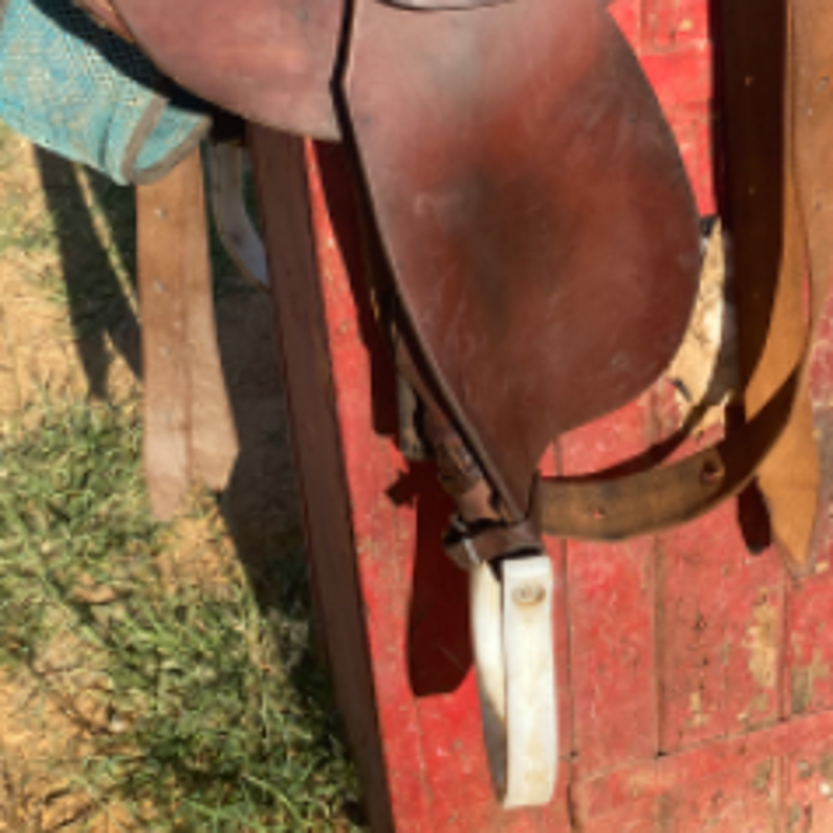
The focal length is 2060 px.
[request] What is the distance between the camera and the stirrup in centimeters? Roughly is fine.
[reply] around 109 centimetres
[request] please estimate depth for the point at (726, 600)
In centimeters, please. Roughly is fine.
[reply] around 134 centimetres
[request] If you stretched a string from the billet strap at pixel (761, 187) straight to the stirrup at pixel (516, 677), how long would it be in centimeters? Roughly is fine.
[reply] around 29 centimetres
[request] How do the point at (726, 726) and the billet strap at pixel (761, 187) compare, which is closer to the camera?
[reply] the billet strap at pixel (761, 187)
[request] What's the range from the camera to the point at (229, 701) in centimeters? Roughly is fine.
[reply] around 163 centimetres
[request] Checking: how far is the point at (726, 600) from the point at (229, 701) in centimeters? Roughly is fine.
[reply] around 48 centimetres
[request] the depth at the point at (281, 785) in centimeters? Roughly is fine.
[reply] around 153 centimetres
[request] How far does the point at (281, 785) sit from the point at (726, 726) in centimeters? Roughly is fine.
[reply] around 36 centimetres
